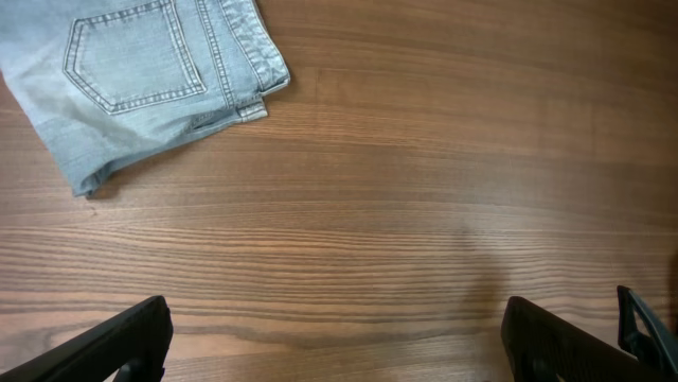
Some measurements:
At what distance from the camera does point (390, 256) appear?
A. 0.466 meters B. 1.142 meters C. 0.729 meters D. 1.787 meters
A

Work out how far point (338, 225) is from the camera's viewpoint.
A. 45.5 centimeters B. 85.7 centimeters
A

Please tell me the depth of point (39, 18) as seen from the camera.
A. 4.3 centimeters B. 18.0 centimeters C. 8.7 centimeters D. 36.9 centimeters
D

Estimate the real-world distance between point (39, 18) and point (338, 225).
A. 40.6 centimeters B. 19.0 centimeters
A

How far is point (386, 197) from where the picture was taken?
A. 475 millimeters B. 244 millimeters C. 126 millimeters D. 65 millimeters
A

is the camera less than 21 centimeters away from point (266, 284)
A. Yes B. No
B

